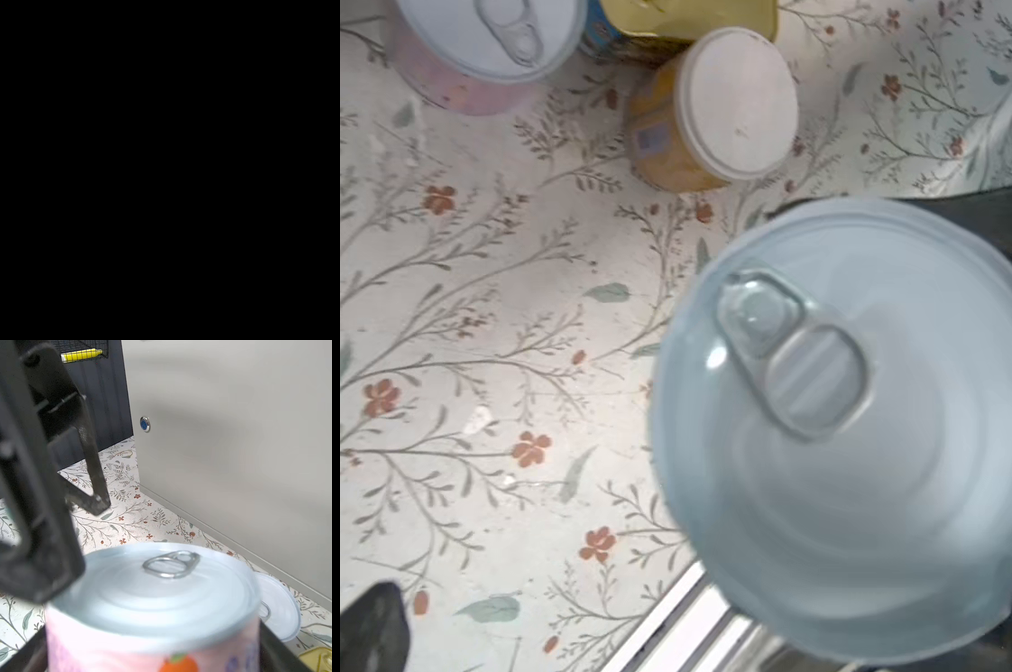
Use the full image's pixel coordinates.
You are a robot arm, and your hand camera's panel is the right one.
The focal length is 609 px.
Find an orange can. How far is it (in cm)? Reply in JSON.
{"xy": [714, 111], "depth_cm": 27.5}
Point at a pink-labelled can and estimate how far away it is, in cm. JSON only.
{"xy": [863, 422], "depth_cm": 11.1}
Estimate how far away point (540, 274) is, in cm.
31.0
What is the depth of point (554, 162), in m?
0.31
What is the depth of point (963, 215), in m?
0.14
